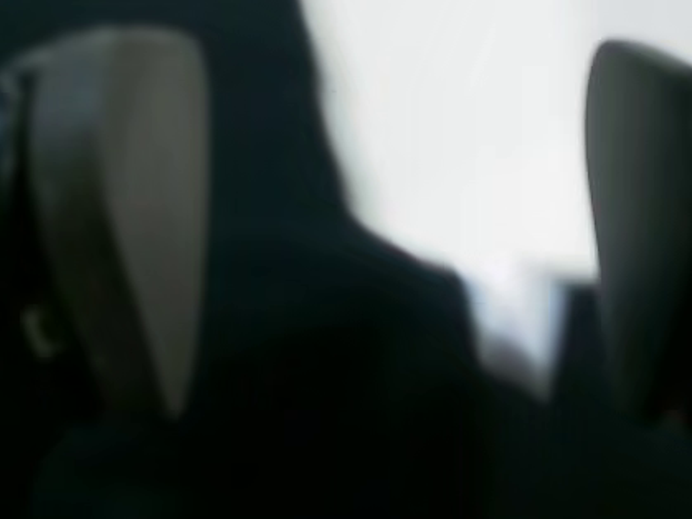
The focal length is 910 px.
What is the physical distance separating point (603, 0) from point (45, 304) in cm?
18.6

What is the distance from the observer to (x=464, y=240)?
208 mm

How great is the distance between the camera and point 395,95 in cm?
22.1

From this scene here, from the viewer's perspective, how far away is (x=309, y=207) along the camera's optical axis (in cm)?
20.8

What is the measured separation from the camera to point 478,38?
227mm

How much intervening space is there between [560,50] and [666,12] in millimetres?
32

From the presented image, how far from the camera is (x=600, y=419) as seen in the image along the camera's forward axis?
0.189 m

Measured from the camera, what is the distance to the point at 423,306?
0.626 feet

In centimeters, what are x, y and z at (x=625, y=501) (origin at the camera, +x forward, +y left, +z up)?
(18.6, -5.7, -4.8)

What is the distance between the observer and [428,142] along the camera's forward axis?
0.710ft

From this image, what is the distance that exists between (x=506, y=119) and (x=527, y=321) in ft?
0.167

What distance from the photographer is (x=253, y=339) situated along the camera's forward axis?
0.586 feet

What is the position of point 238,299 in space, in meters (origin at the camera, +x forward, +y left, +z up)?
(0.181, 0.021, -0.007)

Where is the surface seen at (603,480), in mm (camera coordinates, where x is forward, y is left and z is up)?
(184, -52, -44)

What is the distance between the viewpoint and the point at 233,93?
0.720ft
